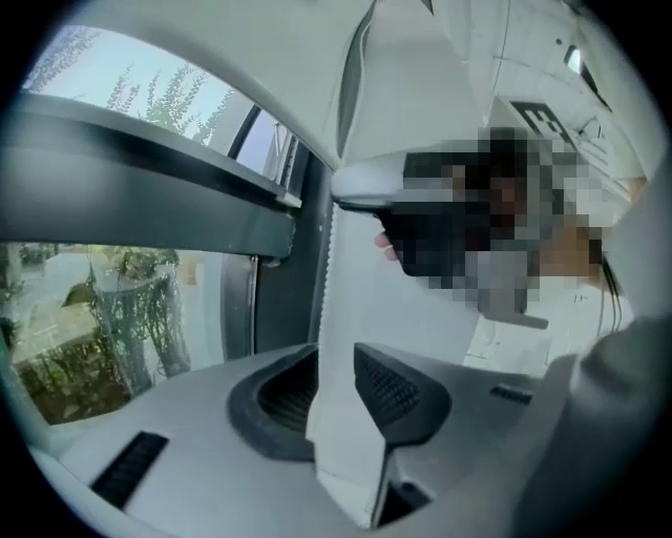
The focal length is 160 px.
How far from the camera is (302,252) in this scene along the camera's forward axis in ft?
0.77

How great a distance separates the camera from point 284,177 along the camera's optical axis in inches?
7.51

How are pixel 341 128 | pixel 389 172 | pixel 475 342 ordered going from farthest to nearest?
pixel 341 128, pixel 475 342, pixel 389 172

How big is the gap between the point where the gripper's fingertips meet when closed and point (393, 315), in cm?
12.9

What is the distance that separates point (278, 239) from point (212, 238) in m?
0.09

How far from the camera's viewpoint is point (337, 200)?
0.360 feet

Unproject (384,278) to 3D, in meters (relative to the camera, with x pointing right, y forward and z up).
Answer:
(0.068, 0.220, -0.016)

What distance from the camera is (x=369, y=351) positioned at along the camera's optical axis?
0.10m

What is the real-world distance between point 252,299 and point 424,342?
30.4cm

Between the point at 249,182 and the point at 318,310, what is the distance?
193 millimetres

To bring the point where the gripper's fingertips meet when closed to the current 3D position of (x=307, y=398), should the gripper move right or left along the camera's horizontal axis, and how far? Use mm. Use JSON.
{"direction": "left", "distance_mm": 29}

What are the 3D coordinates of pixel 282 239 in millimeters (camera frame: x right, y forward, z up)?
(-79, 224, 42)

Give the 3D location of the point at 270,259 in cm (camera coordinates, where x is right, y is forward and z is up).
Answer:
(-10.6, 24.2, 1.4)

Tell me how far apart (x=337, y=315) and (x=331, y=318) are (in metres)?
0.01

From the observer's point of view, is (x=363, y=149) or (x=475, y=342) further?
(x=363, y=149)

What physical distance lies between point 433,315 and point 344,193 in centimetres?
19.3

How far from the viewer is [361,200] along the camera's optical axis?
10.1 centimetres

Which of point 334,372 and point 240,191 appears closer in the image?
point 240,191

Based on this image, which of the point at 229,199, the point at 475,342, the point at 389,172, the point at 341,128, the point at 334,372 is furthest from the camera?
the point at 334,372

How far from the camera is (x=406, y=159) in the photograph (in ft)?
0.25

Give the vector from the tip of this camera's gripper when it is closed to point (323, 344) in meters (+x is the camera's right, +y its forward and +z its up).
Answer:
(-0.031, 0.151, -0.081)

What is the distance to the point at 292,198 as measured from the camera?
0.20 meters

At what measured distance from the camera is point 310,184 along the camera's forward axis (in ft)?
0.74

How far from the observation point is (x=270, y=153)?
0.25 meters

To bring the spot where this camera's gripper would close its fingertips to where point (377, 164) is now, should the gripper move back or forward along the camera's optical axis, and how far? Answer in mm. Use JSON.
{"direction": "back", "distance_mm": 23}

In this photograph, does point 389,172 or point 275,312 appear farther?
point 275,312

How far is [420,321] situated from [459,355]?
0.263 feet
